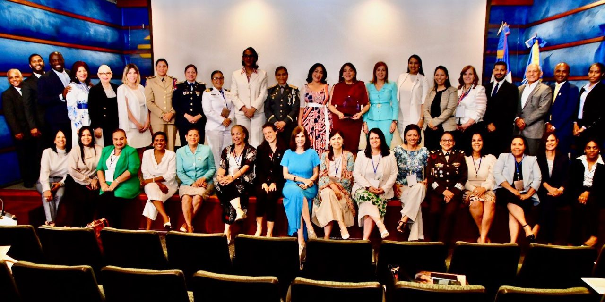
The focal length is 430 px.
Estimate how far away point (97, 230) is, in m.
3.42
